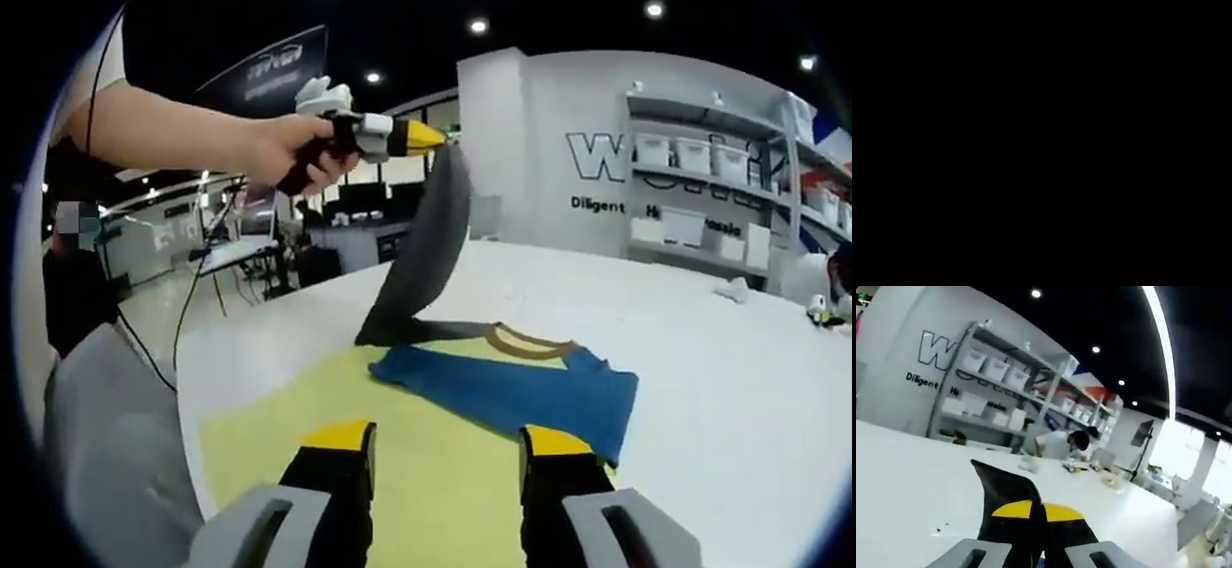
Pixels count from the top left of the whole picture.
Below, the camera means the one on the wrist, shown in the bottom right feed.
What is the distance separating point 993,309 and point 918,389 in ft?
5.636

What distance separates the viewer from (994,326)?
2.261 meters

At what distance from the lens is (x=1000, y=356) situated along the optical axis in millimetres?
2487

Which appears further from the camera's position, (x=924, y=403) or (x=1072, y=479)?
(x=924, y=403)

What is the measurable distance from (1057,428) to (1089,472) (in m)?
2.462

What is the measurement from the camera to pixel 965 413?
6.712 feet

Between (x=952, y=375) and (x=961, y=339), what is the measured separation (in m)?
0.859

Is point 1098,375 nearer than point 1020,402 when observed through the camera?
No

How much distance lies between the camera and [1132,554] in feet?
1.332

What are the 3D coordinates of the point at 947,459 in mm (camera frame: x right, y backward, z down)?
(-424, -629, 145)

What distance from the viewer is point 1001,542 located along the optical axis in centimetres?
6.2

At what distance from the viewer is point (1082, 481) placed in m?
1.126

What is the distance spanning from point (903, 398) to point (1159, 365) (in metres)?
4.668

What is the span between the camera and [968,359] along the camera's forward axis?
1696 millimetres

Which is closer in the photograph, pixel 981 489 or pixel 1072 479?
pixel 981 489

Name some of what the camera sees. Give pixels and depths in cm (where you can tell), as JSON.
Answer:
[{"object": "person", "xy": [1068, 445], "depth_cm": 180.0}, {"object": "dark cloth", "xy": [1005, 487]}]

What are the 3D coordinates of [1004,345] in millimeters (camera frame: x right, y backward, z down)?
(-558, -2106, -1158)

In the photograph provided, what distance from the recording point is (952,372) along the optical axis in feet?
5.128
